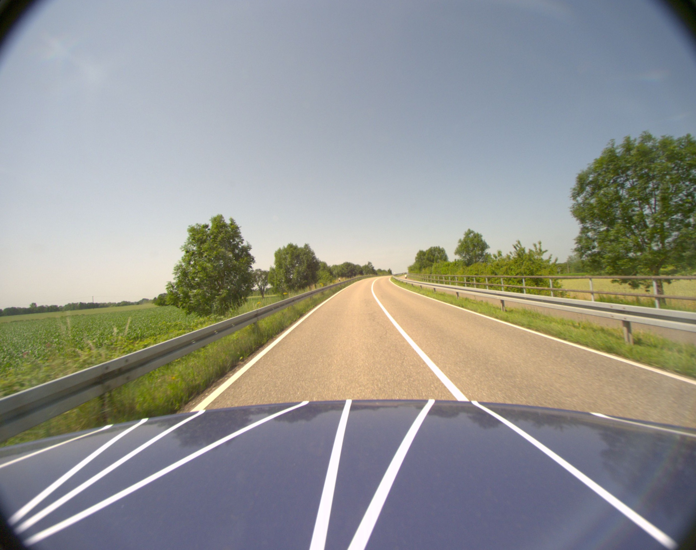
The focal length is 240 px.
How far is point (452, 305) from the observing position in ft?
36.6

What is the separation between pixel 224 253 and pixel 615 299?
16.7 m

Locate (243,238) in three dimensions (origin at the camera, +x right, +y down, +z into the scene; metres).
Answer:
(-6.17, -2.25, 14.22)

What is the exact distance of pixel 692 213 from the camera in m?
7.93

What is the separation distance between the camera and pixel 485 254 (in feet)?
78.7

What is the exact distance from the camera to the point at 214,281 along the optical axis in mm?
12871

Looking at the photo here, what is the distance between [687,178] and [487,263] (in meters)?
14.4

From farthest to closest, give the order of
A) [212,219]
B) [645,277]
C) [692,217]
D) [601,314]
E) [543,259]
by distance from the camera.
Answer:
[543,259] > [212,219] > [692,217] > [645,277] > [601,314]

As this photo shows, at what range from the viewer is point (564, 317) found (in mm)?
8183

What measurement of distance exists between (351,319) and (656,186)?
11.7 metres

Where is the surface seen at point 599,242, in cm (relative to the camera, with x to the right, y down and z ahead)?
(940, -131, 918)

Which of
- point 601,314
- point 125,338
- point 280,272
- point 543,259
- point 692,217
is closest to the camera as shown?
point 601,314

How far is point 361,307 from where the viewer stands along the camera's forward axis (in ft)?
38.0

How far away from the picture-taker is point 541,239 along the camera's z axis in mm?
16797

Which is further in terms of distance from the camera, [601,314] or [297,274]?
[297,274]

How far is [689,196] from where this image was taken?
323 inches

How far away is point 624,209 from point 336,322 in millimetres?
11257

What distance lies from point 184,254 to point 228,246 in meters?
2.04

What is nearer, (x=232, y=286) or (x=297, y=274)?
(x=232, y=286)

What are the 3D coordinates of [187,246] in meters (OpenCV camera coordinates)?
(-8.38, -1.63, 12.62)

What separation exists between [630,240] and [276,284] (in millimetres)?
25321

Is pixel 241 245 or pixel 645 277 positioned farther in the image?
pixel 241 245

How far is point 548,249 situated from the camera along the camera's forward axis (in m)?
16.3
